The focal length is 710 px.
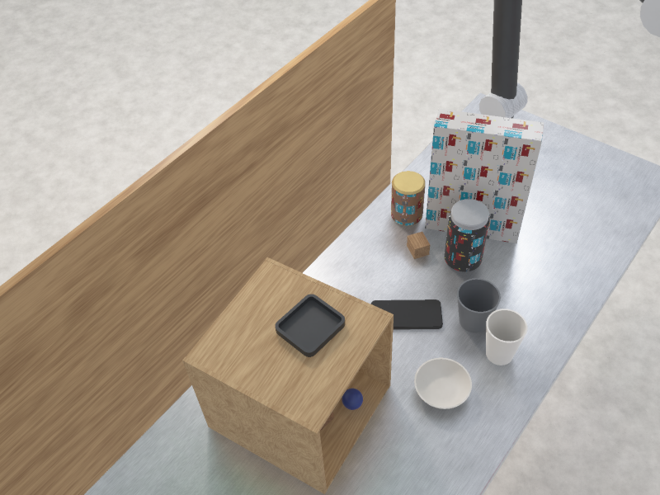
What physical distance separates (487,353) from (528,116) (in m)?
0.754

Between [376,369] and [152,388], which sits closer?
[376,369]

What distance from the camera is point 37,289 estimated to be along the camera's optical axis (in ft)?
4.418

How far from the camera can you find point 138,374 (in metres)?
1.750

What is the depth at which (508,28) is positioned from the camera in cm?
151.4

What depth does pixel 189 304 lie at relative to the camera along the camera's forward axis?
178.9 cm

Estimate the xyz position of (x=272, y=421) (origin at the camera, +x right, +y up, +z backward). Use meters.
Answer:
(-0.090, -0.274, -1.123)

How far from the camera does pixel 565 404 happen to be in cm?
226.4

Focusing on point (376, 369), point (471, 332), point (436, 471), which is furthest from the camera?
point (471, 332)

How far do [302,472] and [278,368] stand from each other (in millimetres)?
216

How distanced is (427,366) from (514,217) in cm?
39.0

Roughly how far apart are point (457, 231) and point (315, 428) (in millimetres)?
566

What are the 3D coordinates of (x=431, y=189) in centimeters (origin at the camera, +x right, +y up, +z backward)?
(21.7, 12.5, -152.7)

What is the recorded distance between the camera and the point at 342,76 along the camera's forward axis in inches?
74.17

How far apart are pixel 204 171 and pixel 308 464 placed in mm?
716

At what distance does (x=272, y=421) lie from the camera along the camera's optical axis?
112.5 centimetres

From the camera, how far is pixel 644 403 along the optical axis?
7.399 feet

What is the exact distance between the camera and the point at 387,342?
1.250 meters

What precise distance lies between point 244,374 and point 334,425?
0.270 meters

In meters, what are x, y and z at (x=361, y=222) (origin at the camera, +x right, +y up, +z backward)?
(0.074, 0.058, -1.647)

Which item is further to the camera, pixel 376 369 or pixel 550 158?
pixel 550 158

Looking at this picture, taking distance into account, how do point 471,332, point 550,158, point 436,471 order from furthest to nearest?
point 550,158 > point 471,332 > point 436,471
